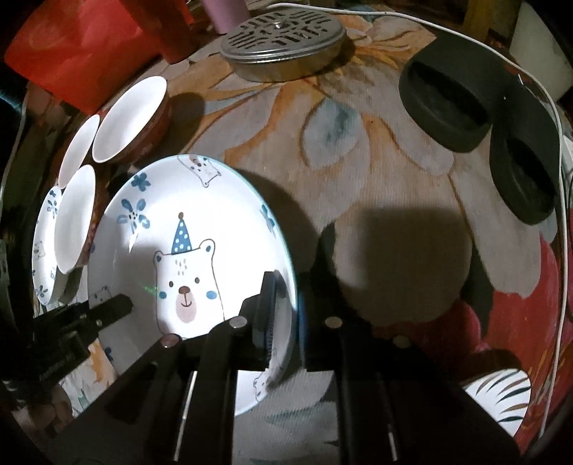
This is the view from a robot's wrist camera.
At which pixel can you see the bear plate, and how far away, in metres? (Use "not visible" if it's out of view.)
[193, 250], 0.151 m
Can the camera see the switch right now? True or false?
False
